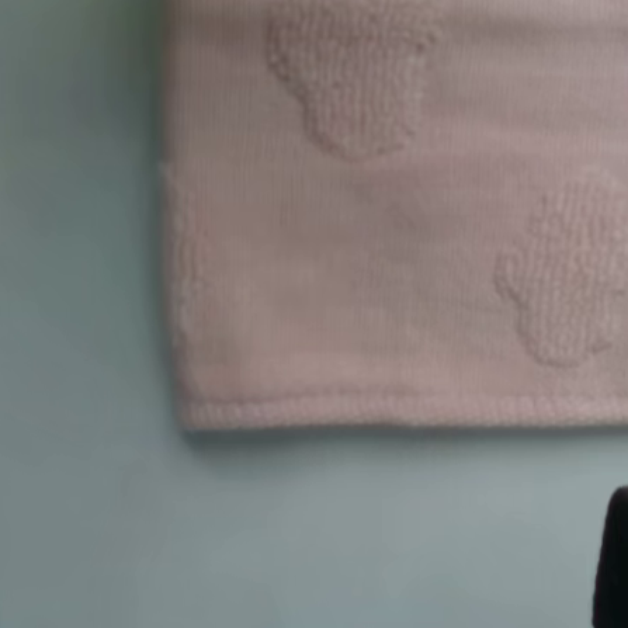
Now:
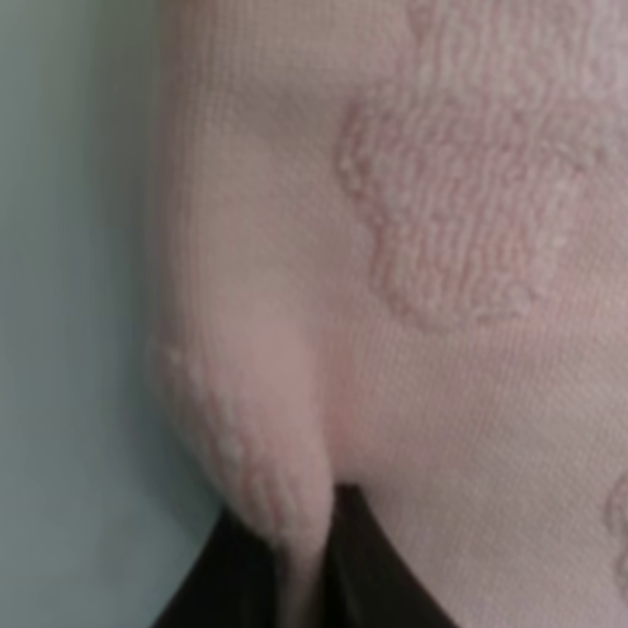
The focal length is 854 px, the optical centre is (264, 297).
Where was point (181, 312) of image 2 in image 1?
[188, 152]
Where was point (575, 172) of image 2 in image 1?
[418, 50]
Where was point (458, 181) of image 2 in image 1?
[348, 62]
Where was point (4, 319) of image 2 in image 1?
[93, 177]
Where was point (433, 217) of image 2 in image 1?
[334, 85]
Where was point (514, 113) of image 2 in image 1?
[370, 16]
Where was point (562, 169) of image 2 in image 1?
[409, 48]
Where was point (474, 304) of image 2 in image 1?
[367, 139]
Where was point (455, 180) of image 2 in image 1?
[346, 61]
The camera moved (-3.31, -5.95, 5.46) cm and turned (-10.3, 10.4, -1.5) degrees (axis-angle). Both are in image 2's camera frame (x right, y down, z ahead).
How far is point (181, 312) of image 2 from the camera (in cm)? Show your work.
Match in image 1: (188, 152)
Lens distortion: small
Without the rotation = (188, 152) rotated by (10.3, -10.4, 1.5) degrees = (25, -26)
Shift in y = -26 - 312 = -338 px
Pixels from centre = -26 - 297 = -323 px
Depth = (focal length * move down - pixels from centre * move ahead) / shift = (854 * (-5.95) - (-323) * 5.46) / (-338) = (-5081.3 - (-1763.58)) / (-338) = -3317.72 / (-338) = 9.8 cm
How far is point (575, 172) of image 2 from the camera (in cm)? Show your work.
Match in image 1: (418, 50)
Lens distortion: small
Without the rotation = (418, 50) rotated by (10.3, -10.4, 1.5) degrees = (275, -119)
Shift in x = 275 - 575 = -300 px
Pixels from centre = 275 - 264 = 11 px
Depth = (focal length * move right - pixels from centre * move ahead) / shift = (854 * (-3.31) - 11 * 5.46) / (-300) = (-2826.74 - 60.06) / (-300) = -2886.8 / (-300) = 9.6 cm
